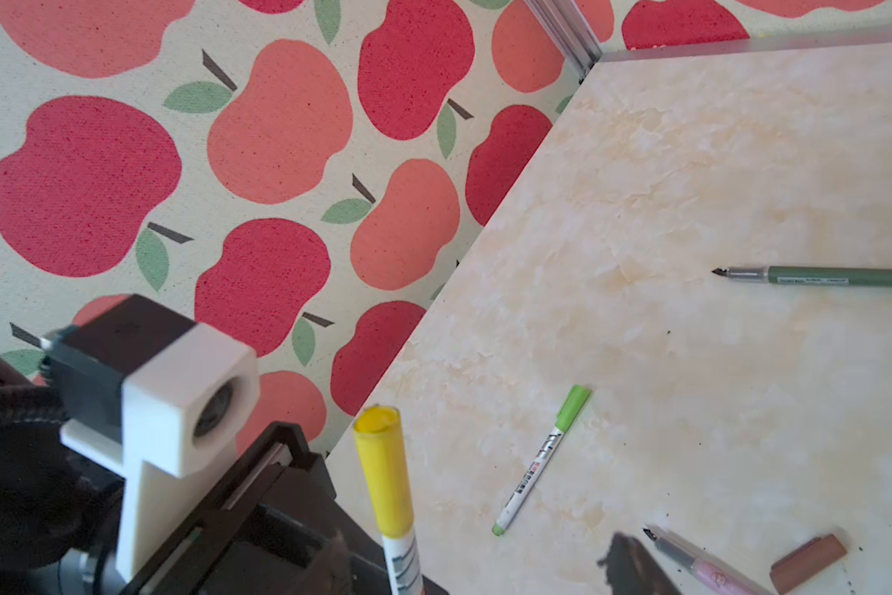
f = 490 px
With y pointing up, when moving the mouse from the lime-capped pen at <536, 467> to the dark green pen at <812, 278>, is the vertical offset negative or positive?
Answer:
Positive.
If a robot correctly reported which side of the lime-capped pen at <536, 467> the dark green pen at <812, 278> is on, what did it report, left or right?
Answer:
Right.
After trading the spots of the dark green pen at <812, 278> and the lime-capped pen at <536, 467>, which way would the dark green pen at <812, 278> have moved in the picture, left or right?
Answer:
Left.
